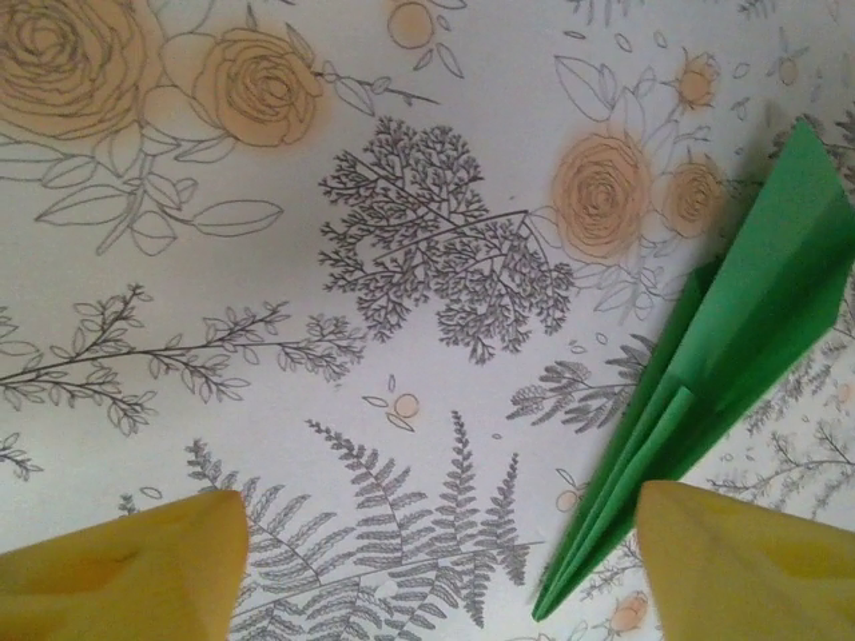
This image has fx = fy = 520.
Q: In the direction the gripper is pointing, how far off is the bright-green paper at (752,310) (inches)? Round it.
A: 4 in
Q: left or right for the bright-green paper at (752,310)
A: right
